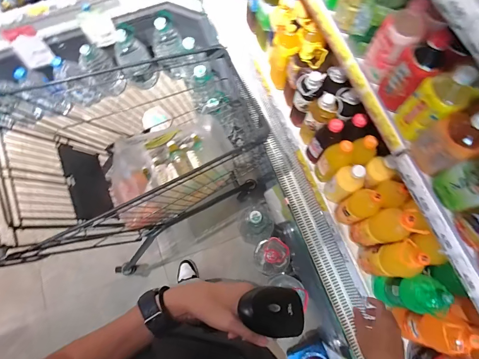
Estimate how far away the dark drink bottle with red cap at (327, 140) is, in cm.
104.0
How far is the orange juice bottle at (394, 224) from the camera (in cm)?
89.6
